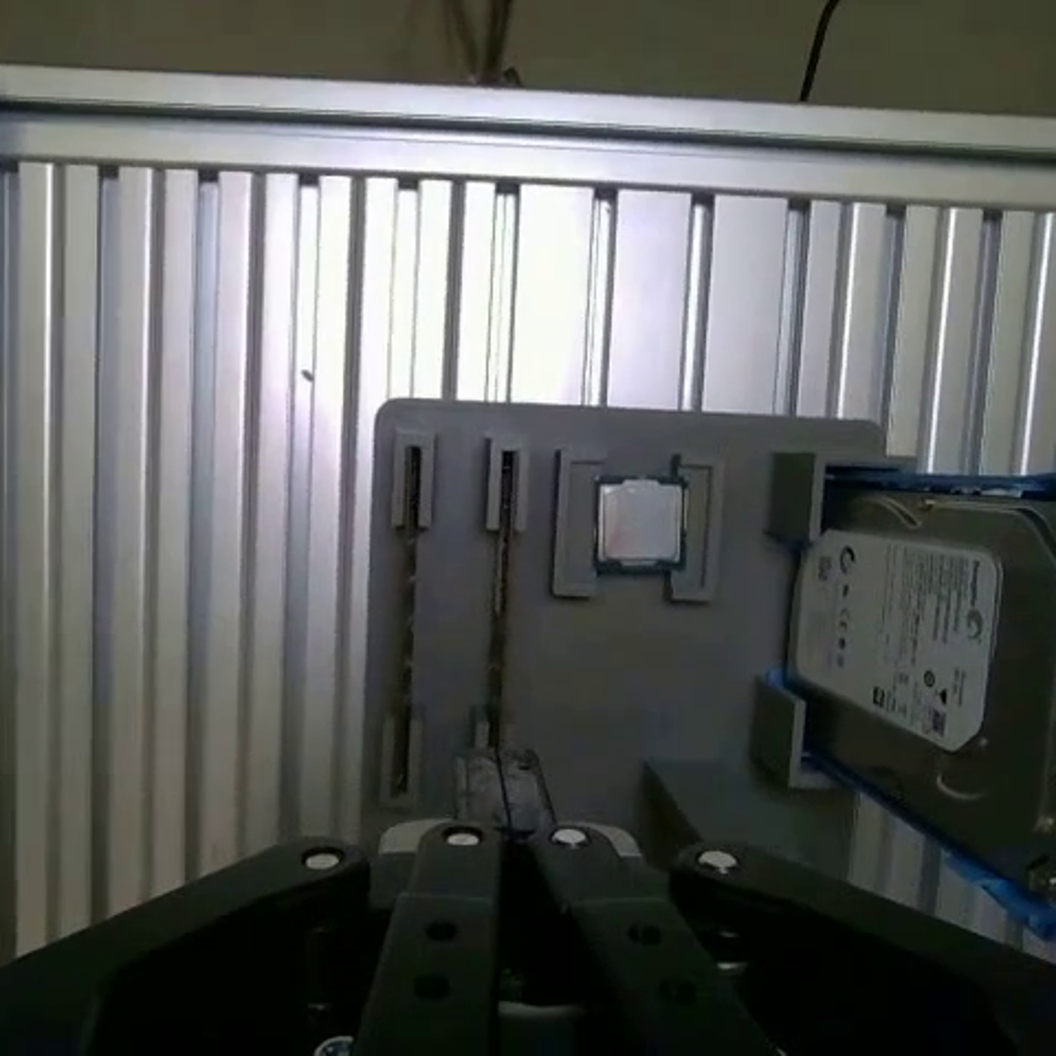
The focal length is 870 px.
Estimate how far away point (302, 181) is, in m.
0.35
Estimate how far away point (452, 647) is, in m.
0.35
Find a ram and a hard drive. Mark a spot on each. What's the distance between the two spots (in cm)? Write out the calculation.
Ram: at (498, 617), depth ≈ 34.8 cm
Hard drive: at (938, 658), depth ≈ 25.5 cm
Difference in the image plane ≈ 12.4 cm
Depth difference = 34.8 − 25.5 = 9.3 cm
Straight-line distance = √(difference in the image plane² + depth difference²) = √(12.4² + 9.3²) = 15.5 cm
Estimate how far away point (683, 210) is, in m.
0.35
